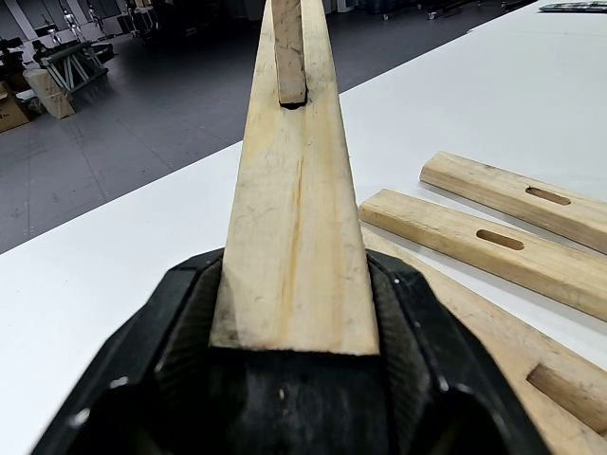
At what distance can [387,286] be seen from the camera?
0.07 metres

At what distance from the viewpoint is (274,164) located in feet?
0.34

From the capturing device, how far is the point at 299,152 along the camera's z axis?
104mm

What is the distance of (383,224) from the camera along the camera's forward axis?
0.26 m

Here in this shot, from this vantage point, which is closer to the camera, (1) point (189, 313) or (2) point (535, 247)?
(1) point (189, 313)

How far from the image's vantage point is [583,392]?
13.8 cm

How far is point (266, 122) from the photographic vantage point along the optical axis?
112 mm

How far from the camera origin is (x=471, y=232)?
0.22 meters

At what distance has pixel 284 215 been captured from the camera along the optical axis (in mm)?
90

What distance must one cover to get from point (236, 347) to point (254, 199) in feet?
0.15

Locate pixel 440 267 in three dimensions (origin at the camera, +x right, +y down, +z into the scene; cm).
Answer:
(10.8, 2.0, 22.6)

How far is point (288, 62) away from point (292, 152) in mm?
36

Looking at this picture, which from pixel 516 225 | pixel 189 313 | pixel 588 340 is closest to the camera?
pixel 189 313

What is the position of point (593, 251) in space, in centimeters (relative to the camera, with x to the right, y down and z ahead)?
(21.5, 0.7, 21.2)

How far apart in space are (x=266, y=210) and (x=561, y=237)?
0.26m

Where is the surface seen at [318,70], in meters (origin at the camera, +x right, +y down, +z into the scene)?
(0.007, -0.077, 0.128)

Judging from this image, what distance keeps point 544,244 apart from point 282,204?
0.673 ft

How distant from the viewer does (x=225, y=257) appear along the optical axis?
82 millimetres

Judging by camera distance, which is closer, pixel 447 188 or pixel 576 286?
pixel 576 286

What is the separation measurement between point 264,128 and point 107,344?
0.284ft

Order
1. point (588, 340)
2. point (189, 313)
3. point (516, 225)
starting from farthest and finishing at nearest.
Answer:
point (516, 225), point (588, 340), point (189, 313)

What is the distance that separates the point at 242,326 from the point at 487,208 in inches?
10.67

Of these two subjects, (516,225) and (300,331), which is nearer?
(300,331)
